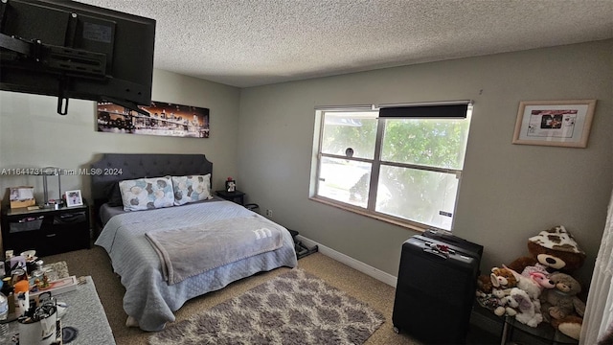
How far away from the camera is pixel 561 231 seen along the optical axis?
1693 mm

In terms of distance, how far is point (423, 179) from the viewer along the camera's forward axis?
2.49 metres

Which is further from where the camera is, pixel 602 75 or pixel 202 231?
pixel 202 231

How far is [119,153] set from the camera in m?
3.23

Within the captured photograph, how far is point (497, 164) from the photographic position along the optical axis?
6.51ft

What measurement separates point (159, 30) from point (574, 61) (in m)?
3.00

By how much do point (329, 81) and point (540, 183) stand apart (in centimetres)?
221

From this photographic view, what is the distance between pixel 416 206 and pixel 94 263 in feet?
11.1

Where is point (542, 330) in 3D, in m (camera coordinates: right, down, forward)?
(1.43, 0.95, 1.51)

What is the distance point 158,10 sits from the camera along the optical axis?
168cm

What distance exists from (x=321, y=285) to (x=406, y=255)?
1010 millimetres

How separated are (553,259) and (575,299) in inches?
9.7

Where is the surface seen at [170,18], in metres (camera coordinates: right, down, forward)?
(-0.97, -1.10, 1.79)

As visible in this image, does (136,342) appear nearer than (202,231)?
Yes

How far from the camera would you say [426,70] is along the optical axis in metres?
2.31

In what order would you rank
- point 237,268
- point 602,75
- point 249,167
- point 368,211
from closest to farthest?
point 602,75
point 237,268
point 368,211
point 249,167

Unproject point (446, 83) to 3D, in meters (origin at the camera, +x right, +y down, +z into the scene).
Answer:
(1.24, -0.78, 2.20)

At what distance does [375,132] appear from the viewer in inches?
111

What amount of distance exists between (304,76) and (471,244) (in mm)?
2525

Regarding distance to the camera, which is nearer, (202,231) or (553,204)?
(553,204)

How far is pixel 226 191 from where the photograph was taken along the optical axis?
413 cm

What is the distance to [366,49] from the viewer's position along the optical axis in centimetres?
211

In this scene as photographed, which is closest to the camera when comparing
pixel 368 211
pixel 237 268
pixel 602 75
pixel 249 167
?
pixel 602 75
